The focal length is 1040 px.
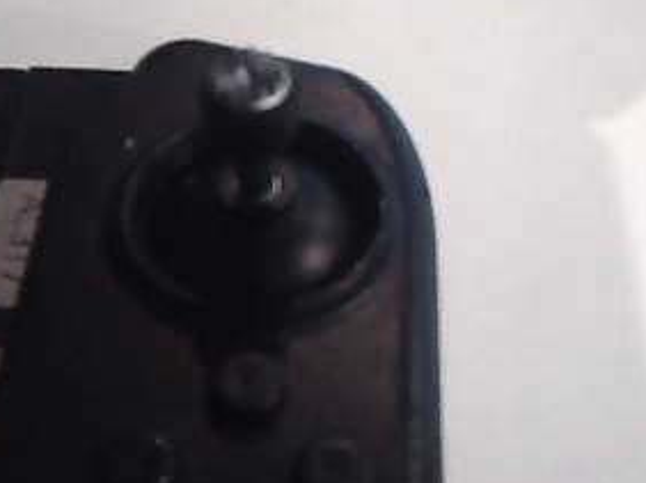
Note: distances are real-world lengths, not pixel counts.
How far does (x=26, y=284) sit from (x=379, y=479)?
4.3 cm

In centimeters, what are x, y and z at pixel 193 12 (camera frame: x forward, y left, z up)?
(18.0, 2.2, 3.9)

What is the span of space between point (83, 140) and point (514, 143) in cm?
7.3

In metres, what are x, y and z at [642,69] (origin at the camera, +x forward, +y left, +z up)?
(0.173, -0.053, 0.028)

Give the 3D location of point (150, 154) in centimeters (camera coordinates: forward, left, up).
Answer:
(11.6, 1.9, 1.0)

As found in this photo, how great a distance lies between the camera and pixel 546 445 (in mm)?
140

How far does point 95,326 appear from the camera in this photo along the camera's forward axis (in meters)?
0.105

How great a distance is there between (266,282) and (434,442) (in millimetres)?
23

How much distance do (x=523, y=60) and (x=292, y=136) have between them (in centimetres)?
7.2

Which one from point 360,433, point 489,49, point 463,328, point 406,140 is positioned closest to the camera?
point 360,433

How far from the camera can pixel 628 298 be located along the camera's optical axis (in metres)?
0.151

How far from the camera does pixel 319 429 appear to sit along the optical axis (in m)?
0.096

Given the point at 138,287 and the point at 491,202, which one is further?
the point at 491,202

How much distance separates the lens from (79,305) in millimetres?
106

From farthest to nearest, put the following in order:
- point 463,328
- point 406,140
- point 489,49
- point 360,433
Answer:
point 489,49 > point 463,328 > point 406,140 > point 360,433

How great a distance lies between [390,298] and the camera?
105 mm

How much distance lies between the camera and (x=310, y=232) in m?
0.108

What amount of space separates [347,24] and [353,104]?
0.201 ft

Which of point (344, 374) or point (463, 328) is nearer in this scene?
point (344, 374)

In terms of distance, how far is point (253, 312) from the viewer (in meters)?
0.104

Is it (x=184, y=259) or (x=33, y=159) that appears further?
(x=33, y=159)

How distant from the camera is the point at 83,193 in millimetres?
116

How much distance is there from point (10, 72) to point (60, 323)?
0.049 meters
